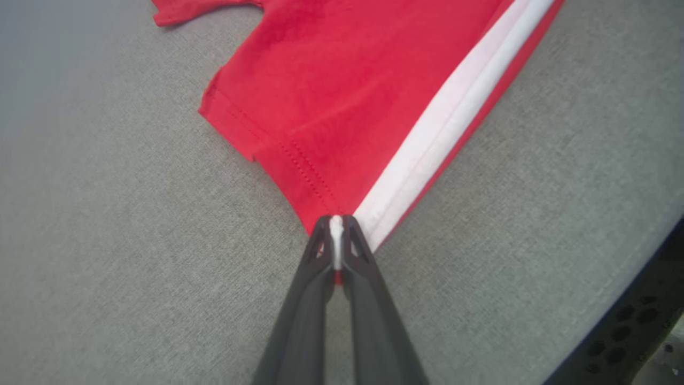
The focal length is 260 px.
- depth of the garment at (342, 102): 14.3 cm.
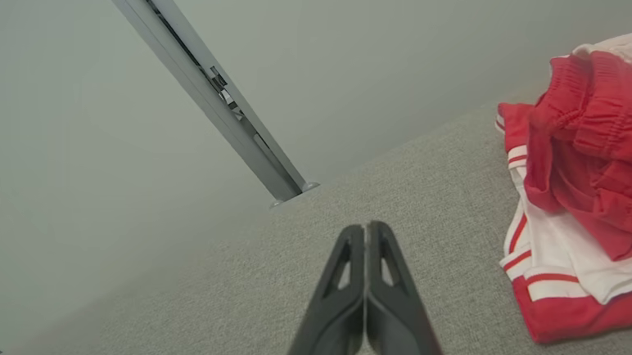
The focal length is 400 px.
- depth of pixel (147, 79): 69.4 cm.
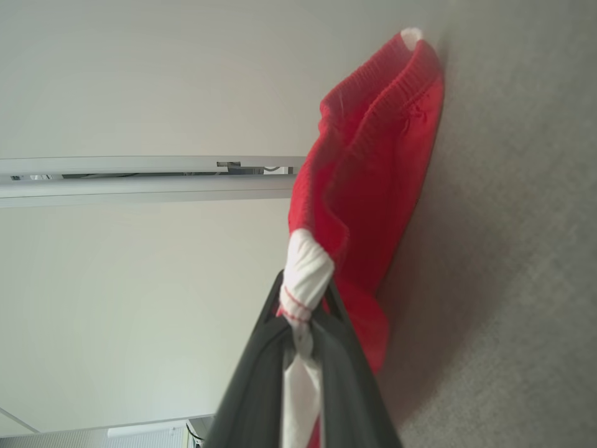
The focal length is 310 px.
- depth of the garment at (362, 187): 17.8 cm.
